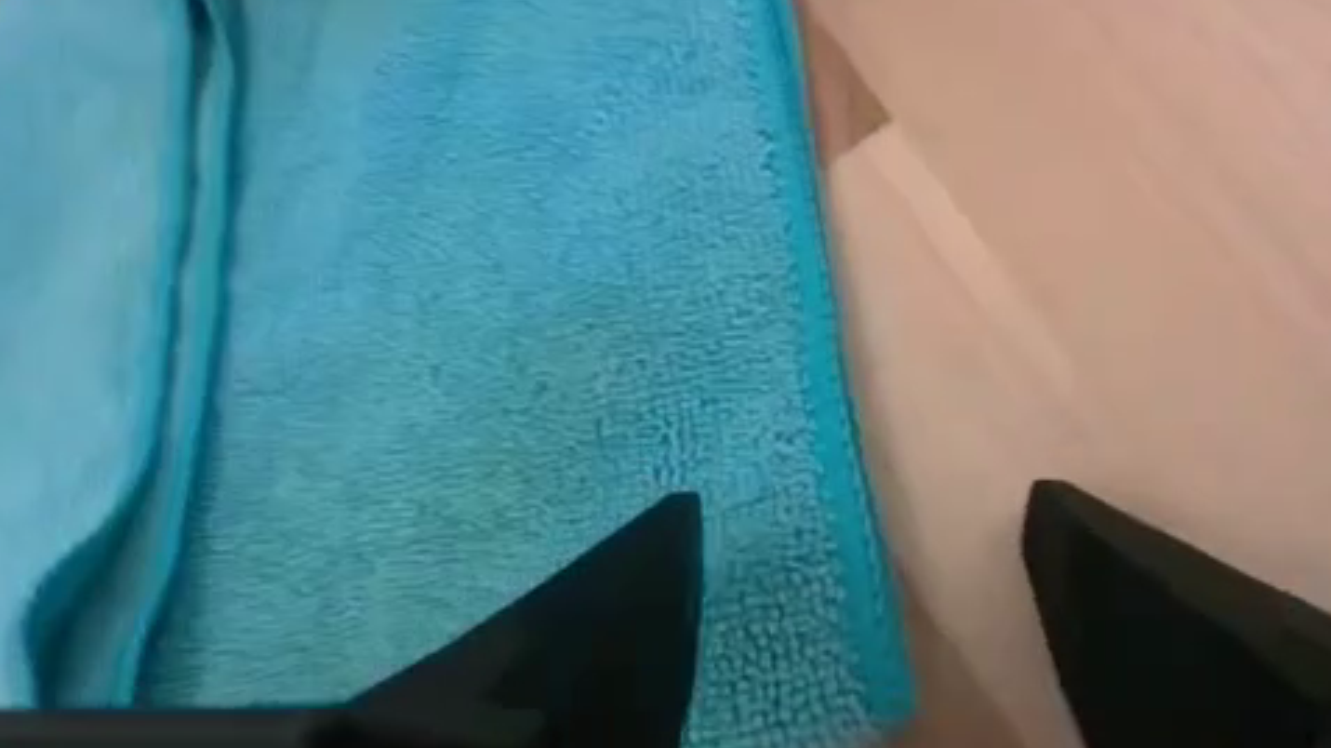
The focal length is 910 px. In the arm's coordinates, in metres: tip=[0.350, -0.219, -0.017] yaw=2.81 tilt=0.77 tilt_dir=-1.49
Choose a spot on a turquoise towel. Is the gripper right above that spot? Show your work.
Turquoise towel: pixel (375, 288)
Spot straight below the gripper: (876, 538)
Offset right in the picture ≈ -0.084 m
Offset up in the picture ≈ 0.045 m
Picture right, in the arm's axes = (cos(yaw), sin(yaw)) = (cos(2.81), sin(2.81)) = (-0.946, 0.326)
Picture up, in the arm's axes = (-sin(yaw), cos(yaw)) = (-0.326, -0.946)
Move = offset right × picture right + offset up × picture up = -0.084 × (-0.946, 0.326) + 0.045 × (-0.326, -0.946) = (0.065, -0.070) m
Target = tip + move = (0.350, -0.219) + (0.065, -0.070) = (0.415, -0.289) m
Length of the move = √(0.065² + (-0.070)²) = 0.096 m
Lined up (within 0.02 m)? 0.096 ≥ 0.02, so no
